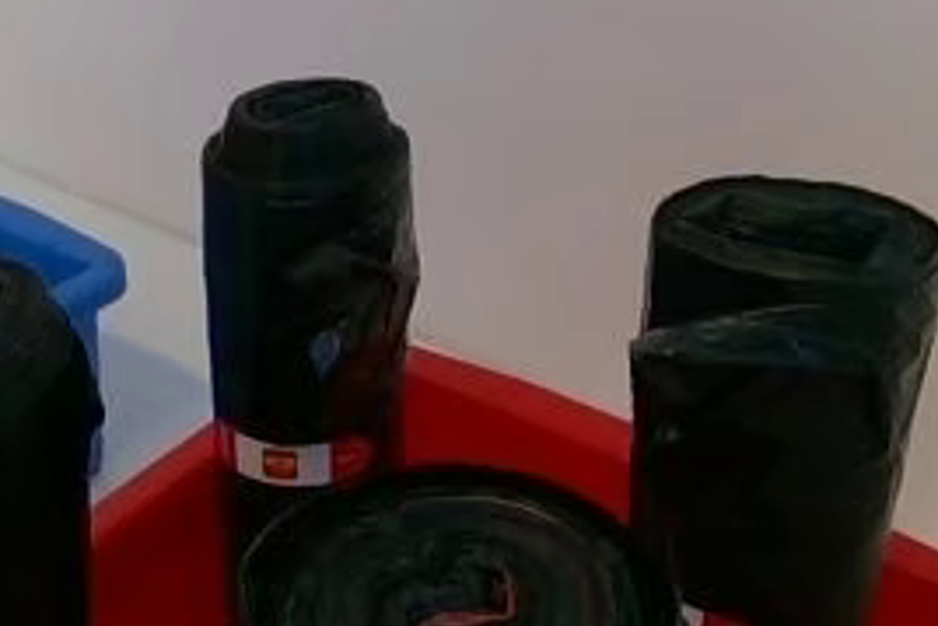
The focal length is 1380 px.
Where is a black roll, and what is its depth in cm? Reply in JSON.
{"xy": [782, 344], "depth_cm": 21.1}
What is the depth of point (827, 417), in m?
0.22
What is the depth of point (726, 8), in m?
0.38
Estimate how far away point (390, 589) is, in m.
0.14
